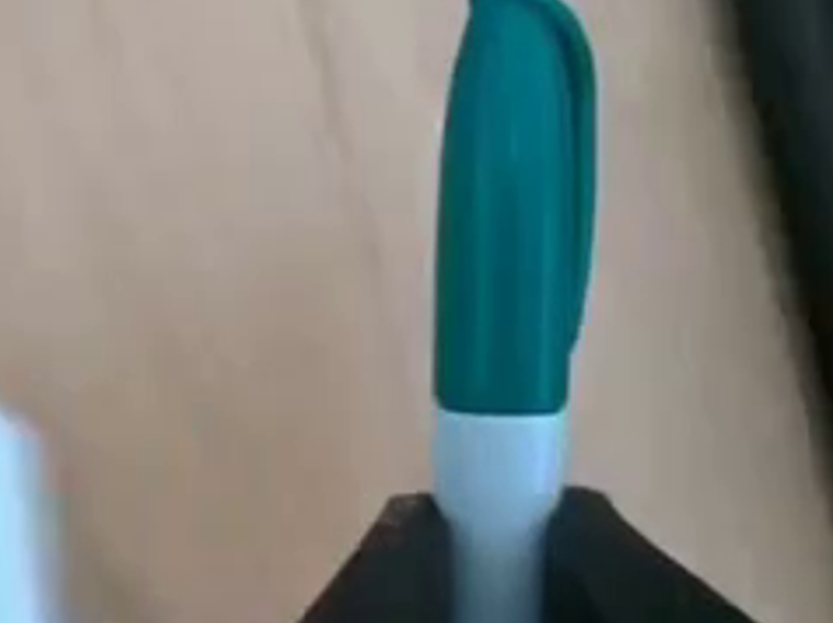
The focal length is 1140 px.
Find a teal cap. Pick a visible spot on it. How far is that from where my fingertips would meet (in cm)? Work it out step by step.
Where the fingertips would meet: pixel (473, 538), depth ≈ 10.9 cm
Teal cap: pixel (519, 106), depth ≈ 9.3 cm
Ahead = object depth − fingertip depth = 9.3 − 10.9 = -1.6 cm
Right of the fingertips ≈ 0.2 cm
Down from the fingertips ≈ -3.8 cm
Total distance = √(ahead² + right² + down²) = √((-1.6)² + 0.2² + (-3.8)²) = 4.1 cm
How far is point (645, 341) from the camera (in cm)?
17.5
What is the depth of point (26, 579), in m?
0.156
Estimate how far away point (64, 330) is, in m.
0.158
